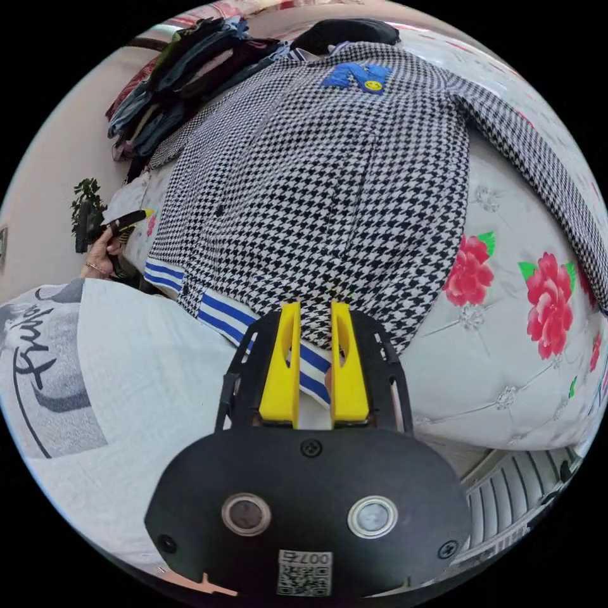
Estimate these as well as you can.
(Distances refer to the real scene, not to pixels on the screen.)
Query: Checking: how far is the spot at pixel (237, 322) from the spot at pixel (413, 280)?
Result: 200 millimetres
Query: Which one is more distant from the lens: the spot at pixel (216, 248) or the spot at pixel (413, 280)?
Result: the spot at pixel (216, 248)
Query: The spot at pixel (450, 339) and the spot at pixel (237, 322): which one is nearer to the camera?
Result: the spot at pixel (450, 339)
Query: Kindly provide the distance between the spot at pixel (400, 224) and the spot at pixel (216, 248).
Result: 230 millimetres
